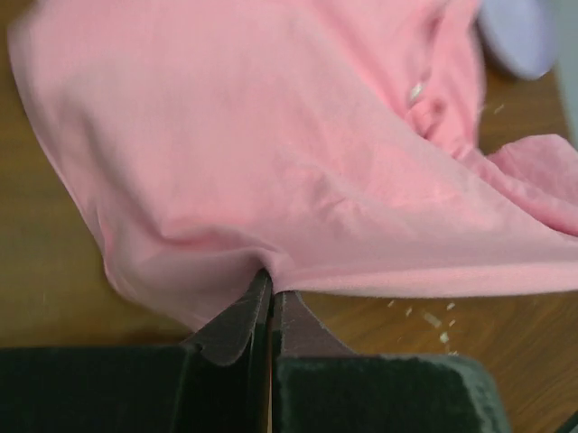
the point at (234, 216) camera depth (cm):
26.0
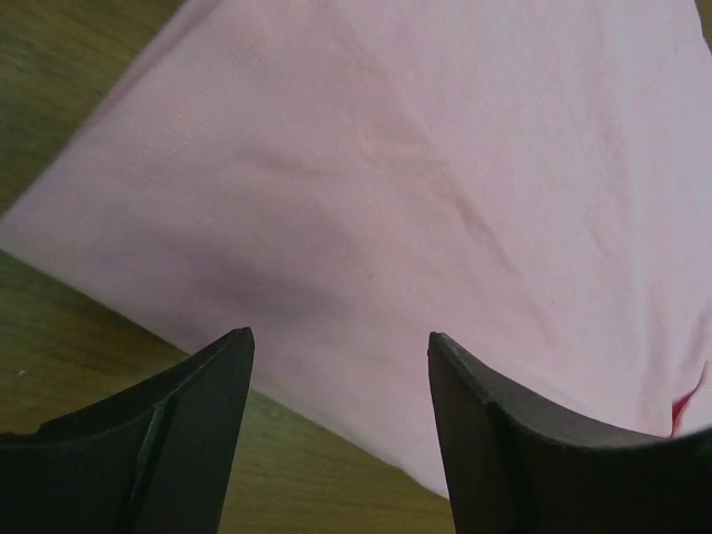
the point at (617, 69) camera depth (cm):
25.3
